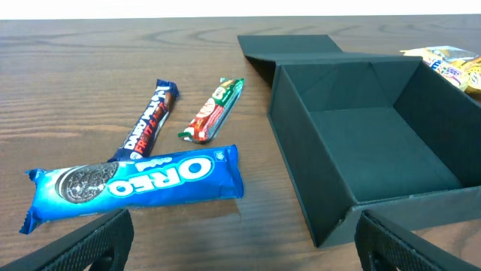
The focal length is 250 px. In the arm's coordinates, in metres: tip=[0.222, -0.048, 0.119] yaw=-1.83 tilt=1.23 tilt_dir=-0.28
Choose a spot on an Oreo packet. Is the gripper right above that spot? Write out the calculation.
Oreo packet: pixel (194, 176)
Where the gripper would land: below the image
Offset right in the image ≈ -0.036 m
Offset up in the image ≈ 0.086 m
Image right, in the arm's axes = (cos(yaw), sin(yaw)) = (cos(-1.83), sin(-1.83)) = (-0.256, -0.967)
Image up, in the arm's axes = (-sin(yaw), cos(yaw)) = (0.967, -0.256)
Move = offset right × image right + offset up × image up = -0.036 × (-0.256, -0.967) + 0.086 × (0.967, -0.256) = (0.092, 0.013) m
Target = tip + move = (0.222, -0.048) + (0.092, 0.013) = (0.314, -0.035) m
Distance to move = √(0.092² + 0.013²) = 0.093 m
Lined up (within 0.02 m)? 0.093 ≥ 0.02, so no
